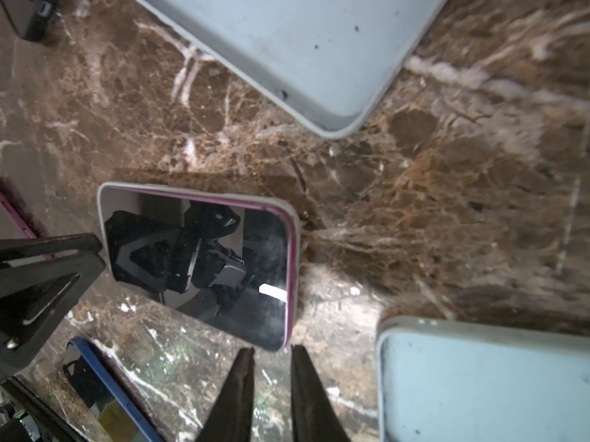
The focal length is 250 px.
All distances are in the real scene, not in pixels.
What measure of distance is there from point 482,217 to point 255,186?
9.6 centimetres

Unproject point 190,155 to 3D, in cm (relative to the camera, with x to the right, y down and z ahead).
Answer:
(-6.2, -3.6, 14.0)

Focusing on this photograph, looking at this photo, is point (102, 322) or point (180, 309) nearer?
point (180, 309)

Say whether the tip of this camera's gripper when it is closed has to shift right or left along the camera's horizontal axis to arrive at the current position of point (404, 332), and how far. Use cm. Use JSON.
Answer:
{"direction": "right", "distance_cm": 5.4}

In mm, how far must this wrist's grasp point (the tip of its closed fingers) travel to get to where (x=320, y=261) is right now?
49

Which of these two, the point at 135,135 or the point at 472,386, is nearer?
the point at 472,386

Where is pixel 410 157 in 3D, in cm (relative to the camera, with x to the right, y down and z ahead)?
(4.5, -2.4, 10.2)

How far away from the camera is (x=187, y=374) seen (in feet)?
0.605

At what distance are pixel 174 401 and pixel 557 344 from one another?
24.1cm

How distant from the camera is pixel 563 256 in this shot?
9.3 centimetres

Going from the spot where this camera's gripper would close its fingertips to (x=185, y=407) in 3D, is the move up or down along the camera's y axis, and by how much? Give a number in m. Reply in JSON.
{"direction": "down", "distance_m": 0.092}

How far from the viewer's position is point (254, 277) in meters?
0.119

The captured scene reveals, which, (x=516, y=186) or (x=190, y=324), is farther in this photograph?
(x=190, y=324)

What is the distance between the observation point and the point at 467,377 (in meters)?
0.112

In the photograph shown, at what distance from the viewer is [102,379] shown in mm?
218

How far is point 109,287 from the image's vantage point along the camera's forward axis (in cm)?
20.1

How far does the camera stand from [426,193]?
103 millimetres

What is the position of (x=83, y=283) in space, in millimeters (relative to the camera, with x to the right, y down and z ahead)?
(-150, 41, 162)

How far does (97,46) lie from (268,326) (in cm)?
19.6

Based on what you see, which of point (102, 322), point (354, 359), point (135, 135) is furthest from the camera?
point (102, 322)

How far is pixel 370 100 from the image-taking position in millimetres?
95

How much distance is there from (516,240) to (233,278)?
11.6 cm

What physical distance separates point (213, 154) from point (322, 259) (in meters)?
0.080

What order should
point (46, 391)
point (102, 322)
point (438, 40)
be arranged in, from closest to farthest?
point (438, 40), point (102, 322), point (46, 391)

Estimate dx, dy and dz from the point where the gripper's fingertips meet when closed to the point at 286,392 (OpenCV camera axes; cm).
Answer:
(0.4, 4.8, 5.7)

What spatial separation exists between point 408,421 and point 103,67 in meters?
0.260

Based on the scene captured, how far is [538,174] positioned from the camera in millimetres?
91
